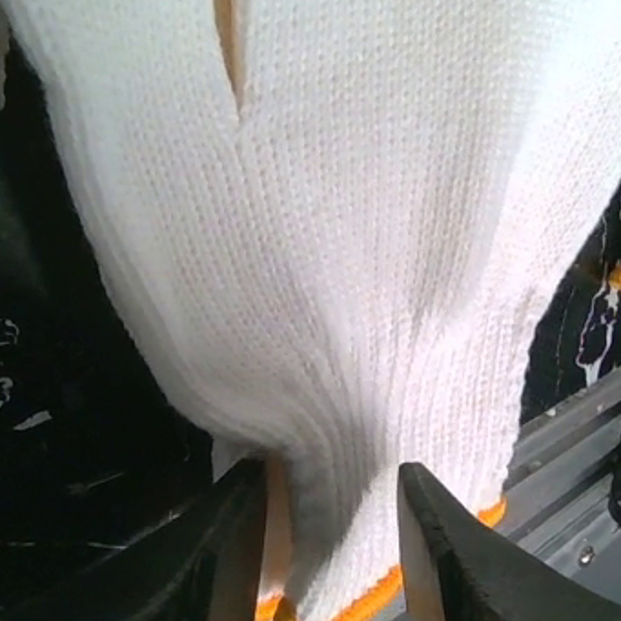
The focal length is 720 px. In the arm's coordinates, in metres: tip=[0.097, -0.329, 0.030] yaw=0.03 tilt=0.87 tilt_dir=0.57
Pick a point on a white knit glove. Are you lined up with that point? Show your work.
White knit glove: at (345, 166)
Where the gripper would land if lowered vertically: (330, 476)
Error right in the image ≈ 0.004 m
Error up in the image ≈ 0.063 m
Image right, in the arm's axes = (cos(yaw), sin(yaw)) = (cos(0.03), sin(0.03)) = (1.000, 0.030)
Image up, in the arm's axes = (-sin(yaw), cos(yaw)) = (-0.030, 1.000)
Move = error right · image right + error up · image up = 0.004 · (1.000, 0.030) + 0.063 · (-0.030, 1.000) = (0.002, 0.063) m
Target = tip + move = (0.097, -0.329) + (0.002, 0.063) = (0.099, -0.266) m
Length of the move = √(0.002² + 0.063²) = 0.063 m
Lined up (within 0.02 m)? 0.063 ≥ 0.02, so no
